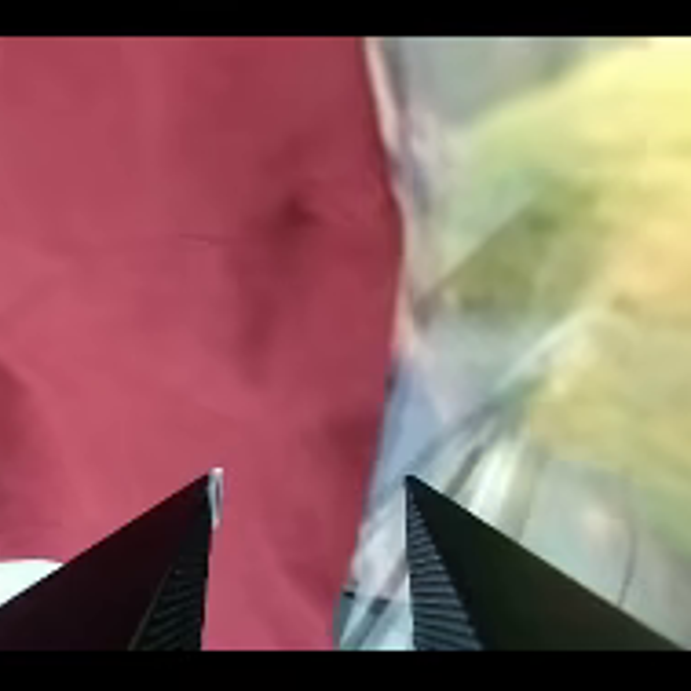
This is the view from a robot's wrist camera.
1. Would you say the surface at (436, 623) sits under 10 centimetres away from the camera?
Nope
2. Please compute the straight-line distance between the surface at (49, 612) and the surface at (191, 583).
It's about 3.9 centimetres.
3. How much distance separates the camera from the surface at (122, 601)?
About 10.8 centimetres from the camera.
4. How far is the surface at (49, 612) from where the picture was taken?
10.4 centimetres from the camera.
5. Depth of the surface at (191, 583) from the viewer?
Around 14.1 centimetres.
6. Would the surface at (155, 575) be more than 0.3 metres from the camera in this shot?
Nope
